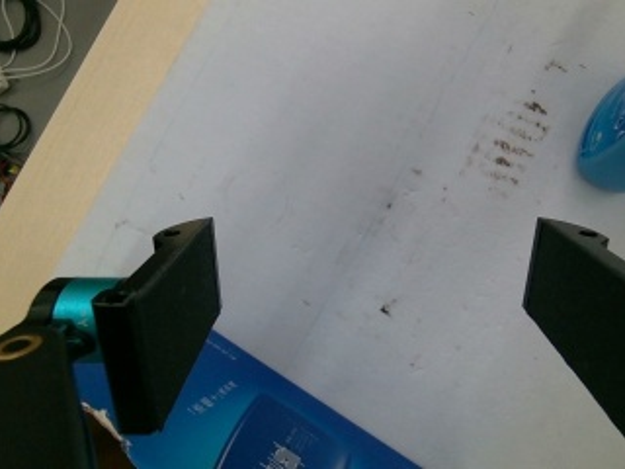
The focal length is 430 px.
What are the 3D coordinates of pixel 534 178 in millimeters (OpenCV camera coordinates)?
(157, -39, 290)

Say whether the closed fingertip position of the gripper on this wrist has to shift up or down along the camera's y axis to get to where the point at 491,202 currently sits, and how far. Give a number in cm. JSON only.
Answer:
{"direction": "up", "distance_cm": 3.0}

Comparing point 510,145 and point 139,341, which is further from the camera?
point 510,145

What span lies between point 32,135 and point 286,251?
45.20 inches

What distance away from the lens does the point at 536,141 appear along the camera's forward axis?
29.2 centimetres

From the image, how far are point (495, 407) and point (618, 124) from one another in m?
0.20

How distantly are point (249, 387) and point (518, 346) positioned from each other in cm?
18.4

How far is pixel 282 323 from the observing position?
317 mm

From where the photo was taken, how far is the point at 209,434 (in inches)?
8.02

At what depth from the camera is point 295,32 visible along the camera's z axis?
33.0 cm

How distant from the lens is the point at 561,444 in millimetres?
277

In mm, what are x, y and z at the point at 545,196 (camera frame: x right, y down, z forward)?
(164, -27, 288)

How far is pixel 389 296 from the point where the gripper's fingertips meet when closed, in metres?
0.20

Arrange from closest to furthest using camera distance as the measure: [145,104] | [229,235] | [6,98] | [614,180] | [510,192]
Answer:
[614,180], [510,192], [229,235], [145,104], [6,98]

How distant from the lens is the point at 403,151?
308 millimetres

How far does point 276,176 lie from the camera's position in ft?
1.07

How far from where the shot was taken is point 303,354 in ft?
1.02

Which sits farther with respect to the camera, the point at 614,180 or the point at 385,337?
the point at 385,337

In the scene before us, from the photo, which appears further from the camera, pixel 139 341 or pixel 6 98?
pixel 6 98

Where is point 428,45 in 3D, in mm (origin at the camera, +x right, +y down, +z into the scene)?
(87, -140, 310)

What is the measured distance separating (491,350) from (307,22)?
280 millimetres

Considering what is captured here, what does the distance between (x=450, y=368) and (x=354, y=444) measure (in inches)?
3.30

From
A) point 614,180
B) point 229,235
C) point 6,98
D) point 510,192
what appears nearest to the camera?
point 614,180

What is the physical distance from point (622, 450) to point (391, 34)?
0.33 metres

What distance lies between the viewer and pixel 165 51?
1.225ft

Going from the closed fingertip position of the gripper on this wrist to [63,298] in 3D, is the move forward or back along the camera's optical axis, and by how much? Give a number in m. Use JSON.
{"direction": "back", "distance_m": 0.034}

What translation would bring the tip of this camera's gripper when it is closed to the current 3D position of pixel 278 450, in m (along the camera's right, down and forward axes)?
(-0.033, 0.102, 0.103)
